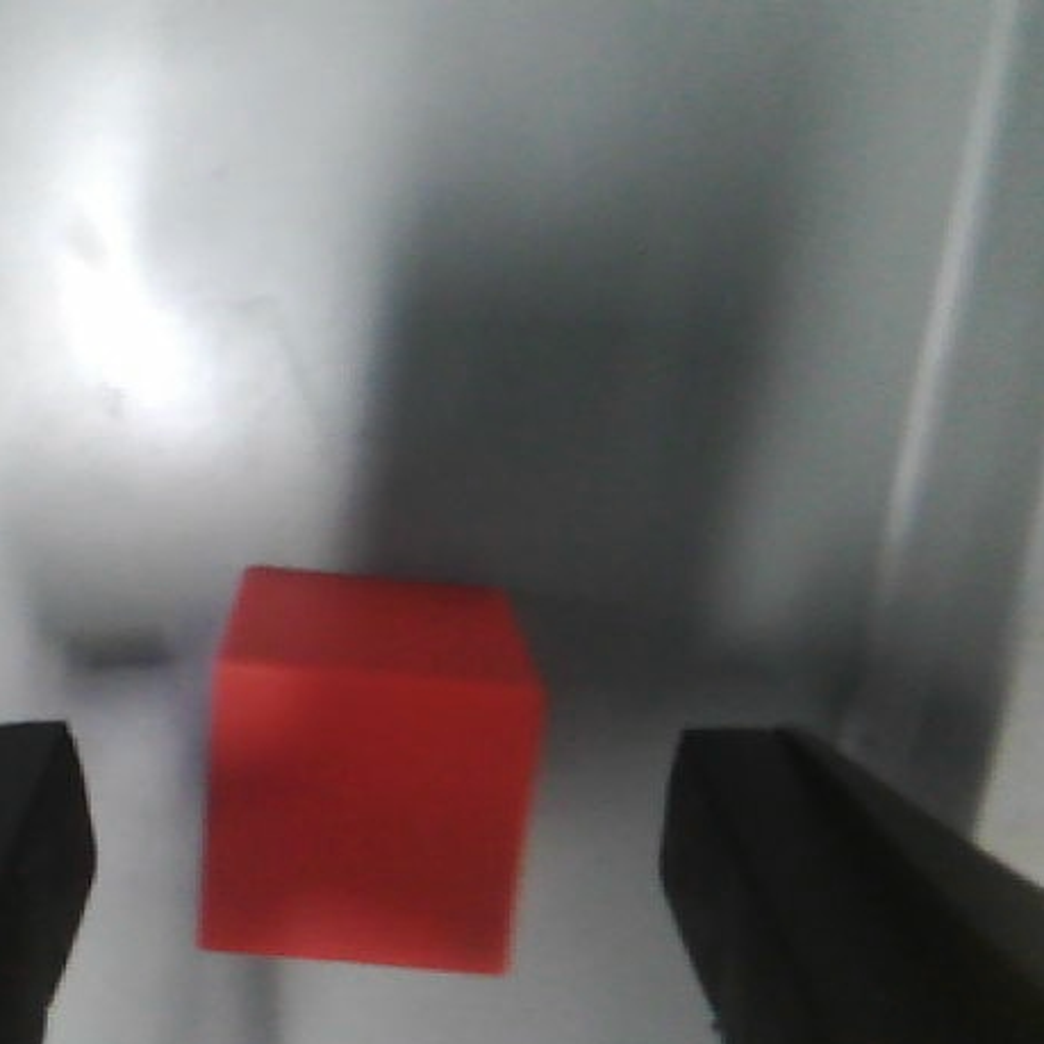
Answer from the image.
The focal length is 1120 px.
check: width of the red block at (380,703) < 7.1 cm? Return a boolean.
true
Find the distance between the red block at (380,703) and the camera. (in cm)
12 cm
